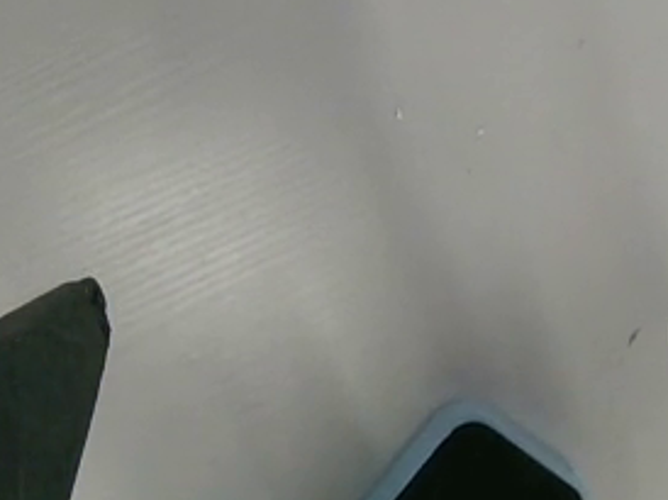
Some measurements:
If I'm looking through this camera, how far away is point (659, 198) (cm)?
33.8 centimetres
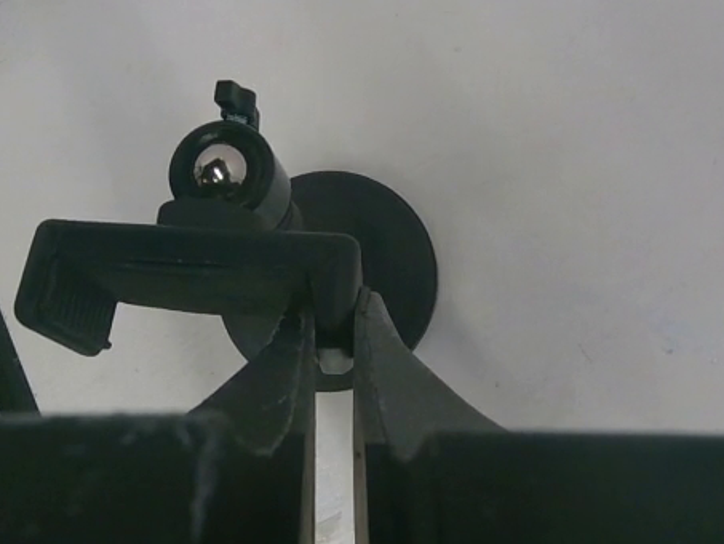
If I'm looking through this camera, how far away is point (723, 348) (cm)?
28.6 centimetres
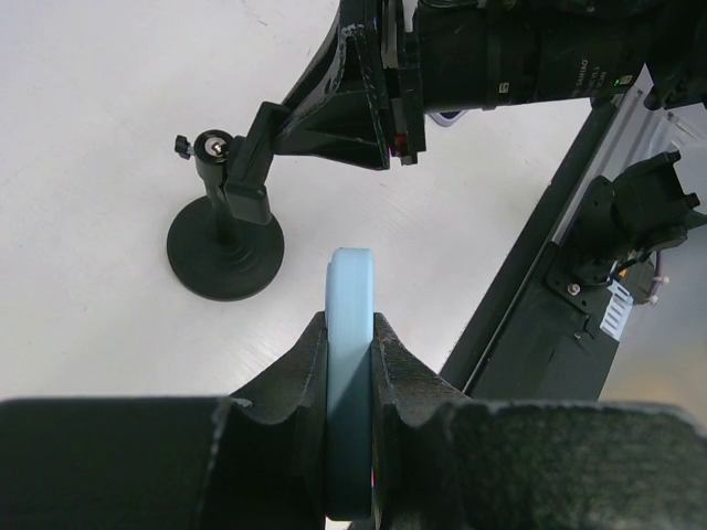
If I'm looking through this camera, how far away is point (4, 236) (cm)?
38.6 centimetres
